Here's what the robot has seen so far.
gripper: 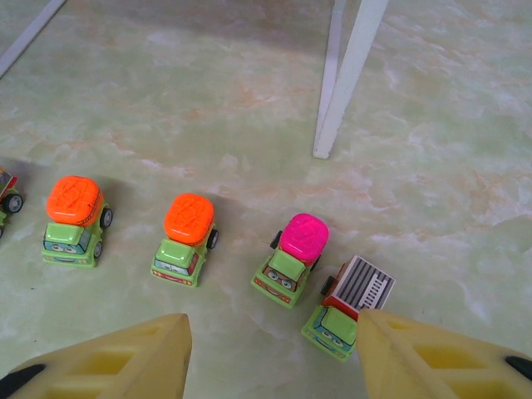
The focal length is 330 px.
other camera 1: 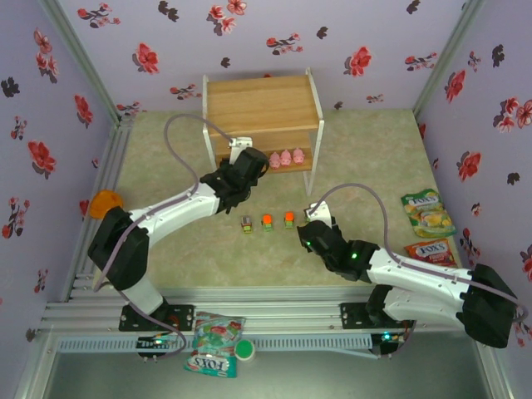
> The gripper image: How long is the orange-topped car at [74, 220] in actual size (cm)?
Probably 5.3 centimeters.
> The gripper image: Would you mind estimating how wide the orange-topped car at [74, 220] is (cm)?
I'd put it at 3.4 centimeters.
